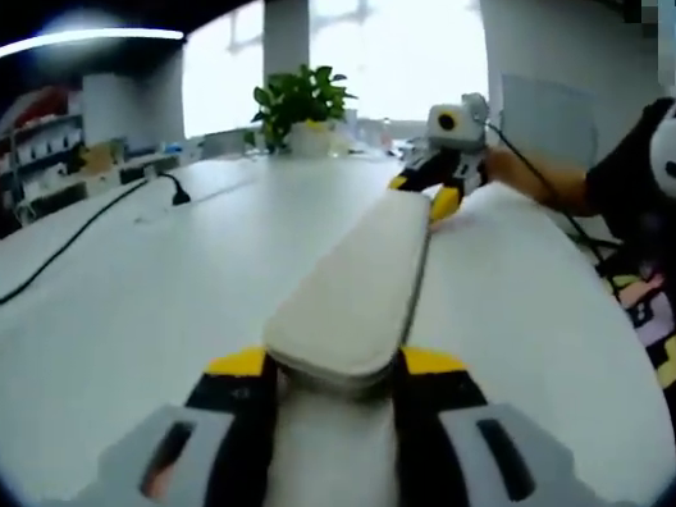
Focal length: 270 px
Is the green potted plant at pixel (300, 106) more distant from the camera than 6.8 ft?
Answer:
No
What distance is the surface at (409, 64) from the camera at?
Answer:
6.3 ft
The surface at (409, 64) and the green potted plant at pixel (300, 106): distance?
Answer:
5.7 ft
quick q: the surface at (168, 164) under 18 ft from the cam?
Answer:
Yes
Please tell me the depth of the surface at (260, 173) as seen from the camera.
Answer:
2.1 ft
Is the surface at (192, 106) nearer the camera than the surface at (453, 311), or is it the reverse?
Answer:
The surface at (453, 311)
